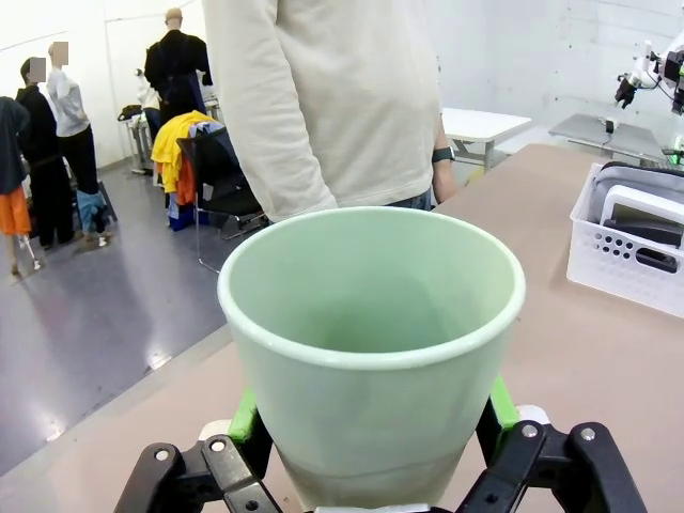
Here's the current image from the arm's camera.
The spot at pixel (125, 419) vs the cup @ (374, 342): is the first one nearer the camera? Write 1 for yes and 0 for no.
0

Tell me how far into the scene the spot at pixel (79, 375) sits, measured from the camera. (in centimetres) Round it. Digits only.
142

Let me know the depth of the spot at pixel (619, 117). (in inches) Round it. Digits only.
101

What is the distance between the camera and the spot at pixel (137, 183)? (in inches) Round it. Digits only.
156

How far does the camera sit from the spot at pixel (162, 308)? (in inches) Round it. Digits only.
73

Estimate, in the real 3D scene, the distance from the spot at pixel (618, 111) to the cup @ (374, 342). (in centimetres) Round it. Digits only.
363

